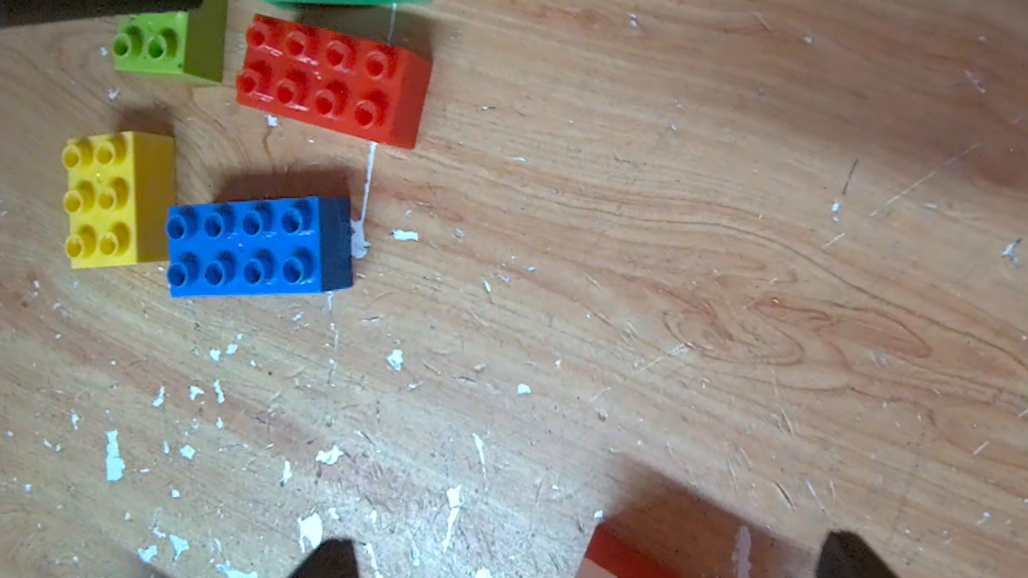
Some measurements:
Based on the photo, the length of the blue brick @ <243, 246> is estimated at 70 mm.
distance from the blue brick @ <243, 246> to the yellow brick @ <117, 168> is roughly 67 mm
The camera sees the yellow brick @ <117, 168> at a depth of 251 mm.
